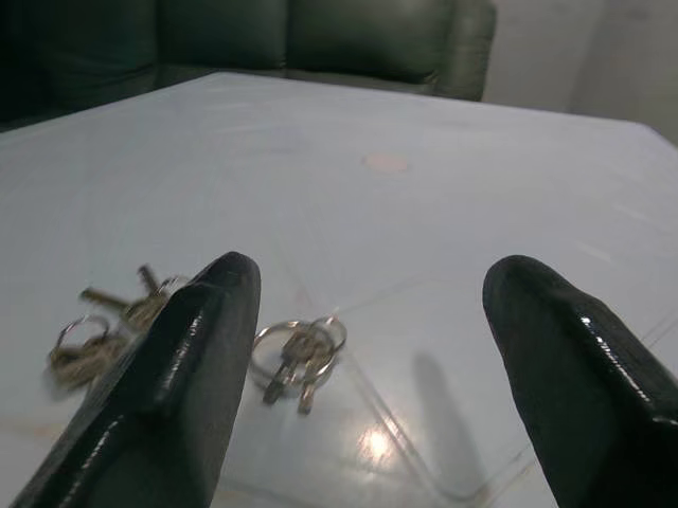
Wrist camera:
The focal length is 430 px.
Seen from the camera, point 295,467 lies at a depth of 16.1 cm.
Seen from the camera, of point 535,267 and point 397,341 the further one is point 397,341.
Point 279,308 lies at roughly 23.9 cm from the camera.
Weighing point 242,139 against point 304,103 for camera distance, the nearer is point 242,139.
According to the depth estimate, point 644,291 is 28.3 cm from the camera.
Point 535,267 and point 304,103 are 78.5 cm apart.
